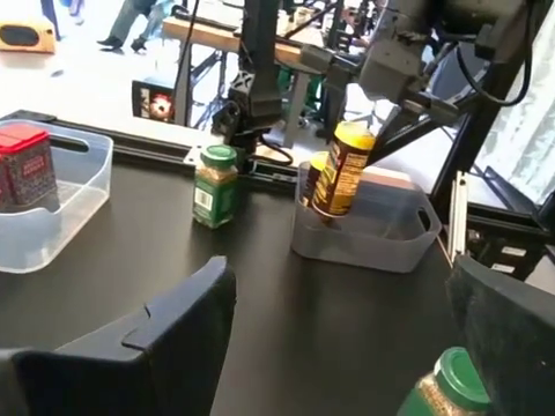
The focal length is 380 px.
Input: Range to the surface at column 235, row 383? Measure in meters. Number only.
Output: 0.342
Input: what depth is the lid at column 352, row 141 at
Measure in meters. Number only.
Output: 0.421
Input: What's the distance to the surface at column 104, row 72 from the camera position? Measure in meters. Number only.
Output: 3.586
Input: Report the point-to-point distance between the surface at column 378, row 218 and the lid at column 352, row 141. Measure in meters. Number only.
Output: 0.237
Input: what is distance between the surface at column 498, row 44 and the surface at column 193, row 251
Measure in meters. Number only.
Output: 0.397
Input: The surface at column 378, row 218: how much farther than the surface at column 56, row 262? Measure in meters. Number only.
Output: 0.194
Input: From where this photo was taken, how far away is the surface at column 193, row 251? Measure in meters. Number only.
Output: 0.483
